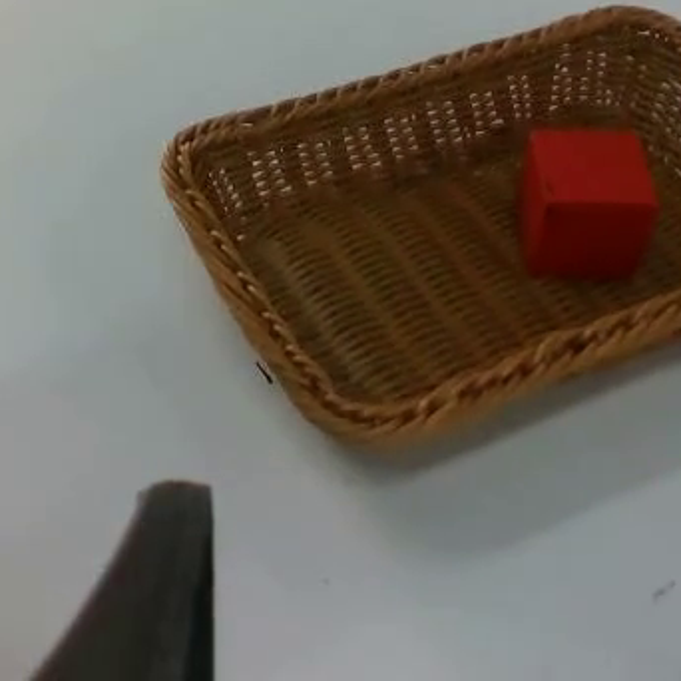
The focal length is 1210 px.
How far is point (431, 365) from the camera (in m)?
0.54
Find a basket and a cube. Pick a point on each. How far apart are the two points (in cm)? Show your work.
Basket: at (235, 285), depth: about 50.4 cm
Cube: at (584, 202), depth: about 53.1 cm
Offset in the image plane: about 15.7 cm
Depth offset = 53.1 - 50.4 = 2.7 cm
Distance = sqrt(offset in the image plane^2 + depth offset^2) = sqrt(15.7^2 + 2.7^2) = 15.9 cm
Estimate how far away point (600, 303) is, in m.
0.56
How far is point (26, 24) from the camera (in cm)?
73.9
